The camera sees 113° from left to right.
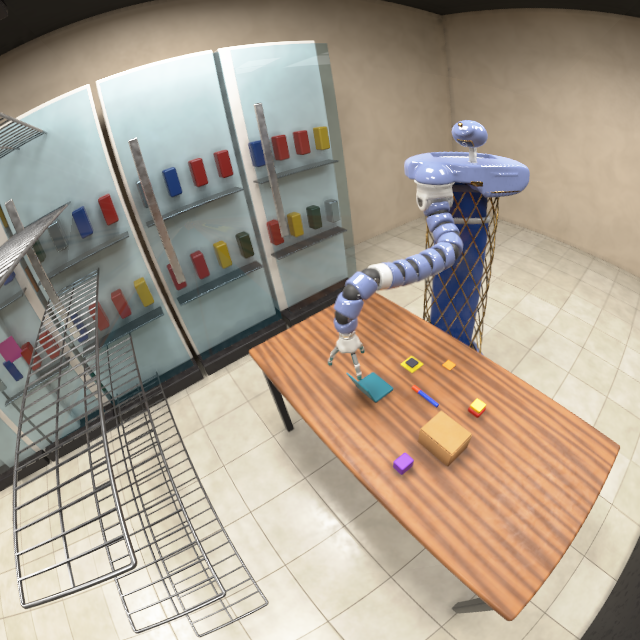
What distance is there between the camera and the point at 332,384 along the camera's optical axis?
1.447 metres

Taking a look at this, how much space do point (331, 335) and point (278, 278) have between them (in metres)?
1.302

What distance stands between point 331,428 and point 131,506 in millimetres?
1651

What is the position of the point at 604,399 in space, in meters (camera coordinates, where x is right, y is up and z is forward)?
(2.172, -0.607, 1.754)

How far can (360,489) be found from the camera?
171.8 cm

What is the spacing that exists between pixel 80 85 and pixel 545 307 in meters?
4.685

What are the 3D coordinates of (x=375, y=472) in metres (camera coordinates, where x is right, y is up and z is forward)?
(0.201, -0.553, 1.077)

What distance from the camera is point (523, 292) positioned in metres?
2.916

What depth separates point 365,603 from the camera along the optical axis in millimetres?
1177

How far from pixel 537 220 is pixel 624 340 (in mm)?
2413

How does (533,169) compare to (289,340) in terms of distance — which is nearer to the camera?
(289,340)

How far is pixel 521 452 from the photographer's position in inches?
39.45

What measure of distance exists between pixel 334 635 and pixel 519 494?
1137mm

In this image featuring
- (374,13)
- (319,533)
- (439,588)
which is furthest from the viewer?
(374,13)

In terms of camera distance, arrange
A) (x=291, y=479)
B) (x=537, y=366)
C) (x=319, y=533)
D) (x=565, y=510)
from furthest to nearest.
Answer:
(x=537, y=366) → (x=291, y=479) → (x=319, y=533) → (x=565, y=510)

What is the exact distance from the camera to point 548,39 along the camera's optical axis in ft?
7.233

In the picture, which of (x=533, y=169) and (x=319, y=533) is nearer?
(x=319, y=533)

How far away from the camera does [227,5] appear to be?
1918 millimetres

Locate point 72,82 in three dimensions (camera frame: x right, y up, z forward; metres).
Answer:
(-2.024, 1.942, 1.585)

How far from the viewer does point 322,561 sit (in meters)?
1.397

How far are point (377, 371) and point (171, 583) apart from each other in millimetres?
1570

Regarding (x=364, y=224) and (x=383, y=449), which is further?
(x=364, y=224)

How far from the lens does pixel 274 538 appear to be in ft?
5.026
